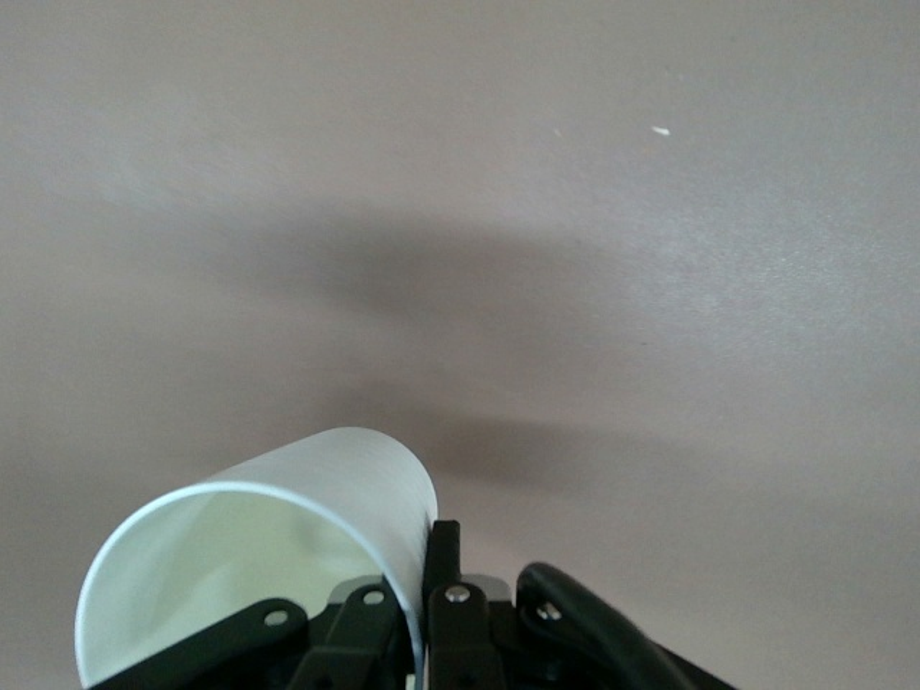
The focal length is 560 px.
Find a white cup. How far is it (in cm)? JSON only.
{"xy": [331, 509], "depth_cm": 11.1}
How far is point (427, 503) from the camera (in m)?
0.17
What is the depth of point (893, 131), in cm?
19.7
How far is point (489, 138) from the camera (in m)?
0.22
